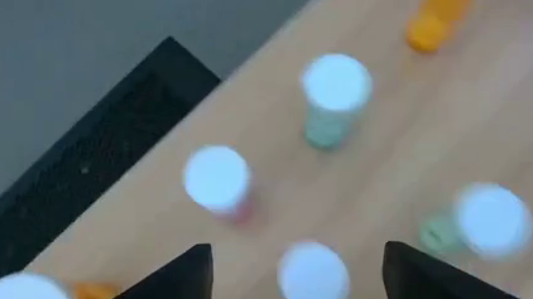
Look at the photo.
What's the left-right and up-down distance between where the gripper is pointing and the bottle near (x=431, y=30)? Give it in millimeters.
right by 84 mm / up by 62 mm
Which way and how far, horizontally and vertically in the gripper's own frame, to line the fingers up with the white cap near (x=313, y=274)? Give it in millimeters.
right by 10 mm / down by 27 mm
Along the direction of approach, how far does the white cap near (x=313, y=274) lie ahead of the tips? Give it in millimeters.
38 mm
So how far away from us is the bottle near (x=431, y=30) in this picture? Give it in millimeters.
225 mm
